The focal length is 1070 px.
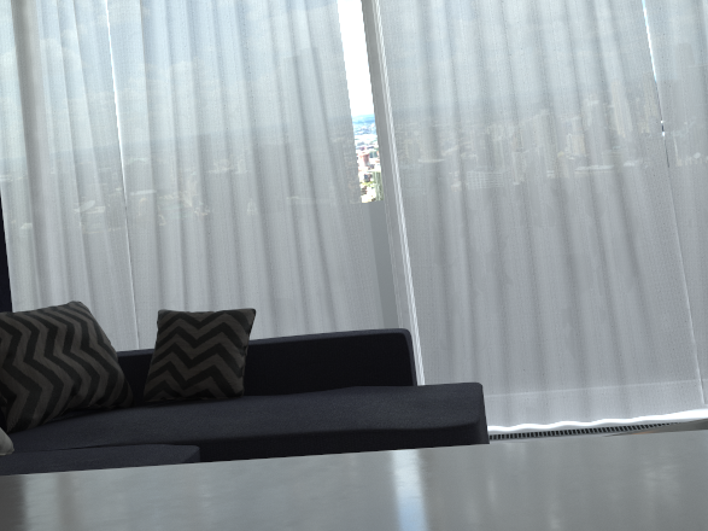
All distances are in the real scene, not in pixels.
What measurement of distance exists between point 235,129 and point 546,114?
1.39m

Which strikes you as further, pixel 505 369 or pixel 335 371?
pixel 505 369

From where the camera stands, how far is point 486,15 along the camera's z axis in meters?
4.63

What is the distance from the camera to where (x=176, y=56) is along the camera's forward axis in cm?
487

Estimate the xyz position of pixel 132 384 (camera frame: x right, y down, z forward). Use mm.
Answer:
(-886, 473, 4274)

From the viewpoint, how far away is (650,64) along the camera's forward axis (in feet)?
14.9

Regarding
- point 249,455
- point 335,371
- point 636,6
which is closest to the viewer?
point 249,455

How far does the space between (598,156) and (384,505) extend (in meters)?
4.32

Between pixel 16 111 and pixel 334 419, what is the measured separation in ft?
8.37

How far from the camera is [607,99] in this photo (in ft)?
14.8

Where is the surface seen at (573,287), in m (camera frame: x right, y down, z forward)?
(0.91, 0.09, 4.59)

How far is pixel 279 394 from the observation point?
4195mm

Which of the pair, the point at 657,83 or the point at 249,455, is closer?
the point at 249,455

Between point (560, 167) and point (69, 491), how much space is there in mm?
4195

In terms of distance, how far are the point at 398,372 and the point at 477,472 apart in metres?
3.65

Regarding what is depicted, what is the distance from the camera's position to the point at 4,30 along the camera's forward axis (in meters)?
4.99

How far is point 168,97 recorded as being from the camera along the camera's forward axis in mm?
4921

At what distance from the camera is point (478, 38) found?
459 cm

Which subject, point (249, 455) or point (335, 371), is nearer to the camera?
point (249, 455)

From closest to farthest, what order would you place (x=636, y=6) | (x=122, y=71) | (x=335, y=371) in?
(x=335, y=371)
(x=636, y=6)
(x=122, y=71)

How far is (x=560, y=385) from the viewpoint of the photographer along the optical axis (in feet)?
15.3

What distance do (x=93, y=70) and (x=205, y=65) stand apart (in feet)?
1.85

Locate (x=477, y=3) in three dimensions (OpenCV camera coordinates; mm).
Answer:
(535, -1134, 4581)
